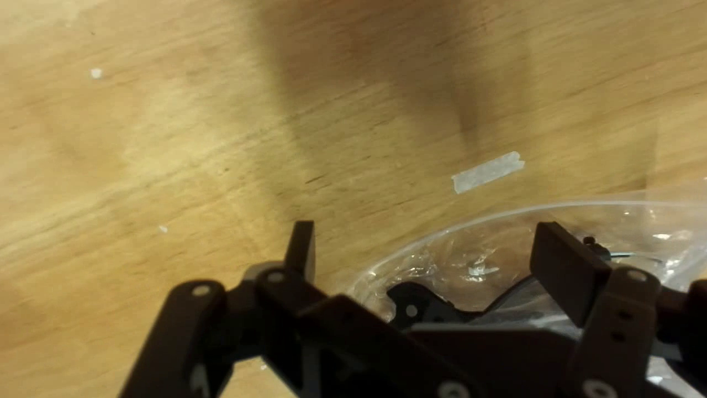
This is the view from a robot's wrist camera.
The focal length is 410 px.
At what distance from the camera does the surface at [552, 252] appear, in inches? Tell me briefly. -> The depth of the surface at [552, 252] is 5.8 inches.
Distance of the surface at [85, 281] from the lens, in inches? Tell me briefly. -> The z-distance from the camera to the surface at [85, 281] is 9.5 inches.
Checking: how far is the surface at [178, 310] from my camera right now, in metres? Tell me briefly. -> Looking through the camera, the surface at [178, 310] is about 0.097 metres away.
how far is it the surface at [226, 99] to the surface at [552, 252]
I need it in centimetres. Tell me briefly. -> The distance of the surface at [226, 99] from the surface at [552, 252] is about 16.3 centimetres.
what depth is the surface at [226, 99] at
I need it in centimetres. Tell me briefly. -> From the lens, the surface at [226, 99] is about 20.4 centimetres away.
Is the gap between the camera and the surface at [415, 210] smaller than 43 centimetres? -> yep
